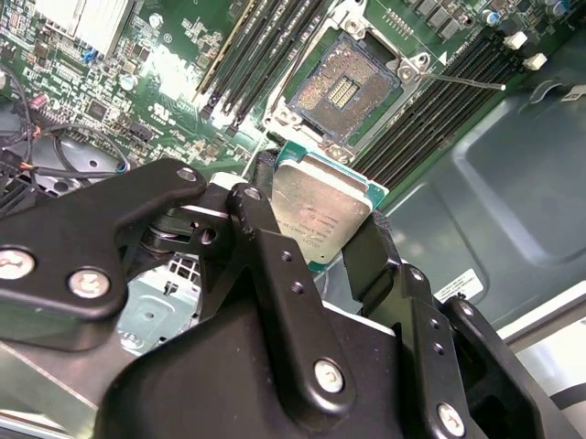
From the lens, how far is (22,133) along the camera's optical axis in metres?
0.255

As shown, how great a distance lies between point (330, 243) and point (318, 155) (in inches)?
1.53

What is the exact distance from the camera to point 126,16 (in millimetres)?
218

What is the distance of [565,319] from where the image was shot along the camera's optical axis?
15.0 cm

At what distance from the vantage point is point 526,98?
9.25 inches

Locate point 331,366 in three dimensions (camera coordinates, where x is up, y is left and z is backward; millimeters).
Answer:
(-27, -7, -66)

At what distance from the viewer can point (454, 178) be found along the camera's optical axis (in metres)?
0.250

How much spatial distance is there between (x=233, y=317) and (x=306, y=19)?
0.203 metres

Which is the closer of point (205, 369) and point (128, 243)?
point (205, 369)

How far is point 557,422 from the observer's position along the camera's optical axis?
0.281ft

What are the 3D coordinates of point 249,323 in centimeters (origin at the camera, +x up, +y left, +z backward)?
(-2.2, 0.9, -7.5)

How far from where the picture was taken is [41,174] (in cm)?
26.0

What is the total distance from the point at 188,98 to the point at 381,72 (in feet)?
0.431

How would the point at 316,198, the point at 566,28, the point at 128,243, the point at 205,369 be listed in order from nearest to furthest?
1. the point at 205,369
2. the point at 128,243
3. the point at 316,198
4. the point at 566,28

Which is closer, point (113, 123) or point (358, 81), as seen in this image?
point (358, 81)

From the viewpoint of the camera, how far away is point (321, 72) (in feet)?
0.773
